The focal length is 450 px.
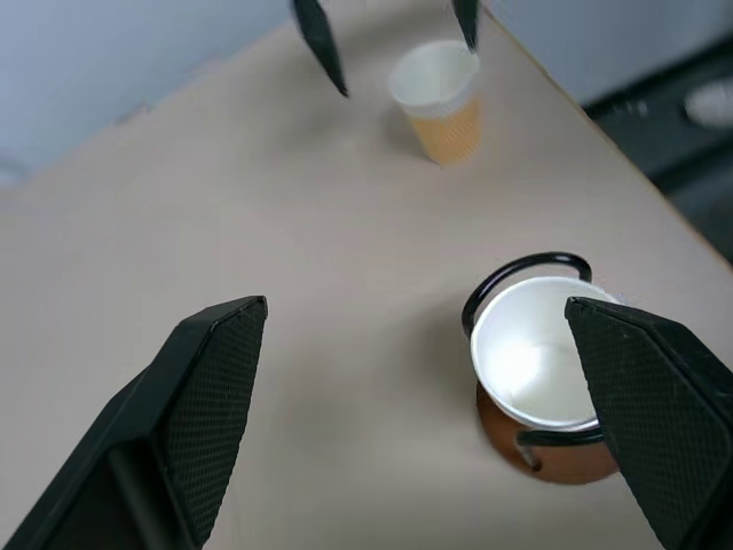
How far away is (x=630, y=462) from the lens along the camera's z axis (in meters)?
0.079

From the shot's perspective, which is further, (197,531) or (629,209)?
(629,209)

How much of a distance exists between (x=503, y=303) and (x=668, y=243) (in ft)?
0.553

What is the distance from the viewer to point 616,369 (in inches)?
3.29

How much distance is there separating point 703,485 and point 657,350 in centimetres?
2.0

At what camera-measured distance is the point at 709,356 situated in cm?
6.8

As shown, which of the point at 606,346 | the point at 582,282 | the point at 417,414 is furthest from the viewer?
the point at 417,414

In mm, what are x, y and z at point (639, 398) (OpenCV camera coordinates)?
(46, 21, 76)

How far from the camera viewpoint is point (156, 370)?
0.066m

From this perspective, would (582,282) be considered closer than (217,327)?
No

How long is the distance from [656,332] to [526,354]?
0.201 m

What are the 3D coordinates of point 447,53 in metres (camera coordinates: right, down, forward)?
(0.066, -0.184, 0.369)

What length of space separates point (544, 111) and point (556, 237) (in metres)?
0.127

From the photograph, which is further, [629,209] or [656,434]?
[629,209]

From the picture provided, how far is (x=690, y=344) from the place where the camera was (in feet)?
0.231

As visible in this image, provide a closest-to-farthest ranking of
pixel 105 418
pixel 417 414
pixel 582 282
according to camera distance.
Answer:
pixel 105 418 → pixel 582 282 → pixel 417 414

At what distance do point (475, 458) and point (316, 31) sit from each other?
0.277 m

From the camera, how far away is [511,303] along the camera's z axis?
23.3 cm

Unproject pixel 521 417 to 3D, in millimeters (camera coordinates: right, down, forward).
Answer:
(71, 65, 206)

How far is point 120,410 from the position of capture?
61mm

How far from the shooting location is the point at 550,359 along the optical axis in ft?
0.863

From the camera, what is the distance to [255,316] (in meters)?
0.097
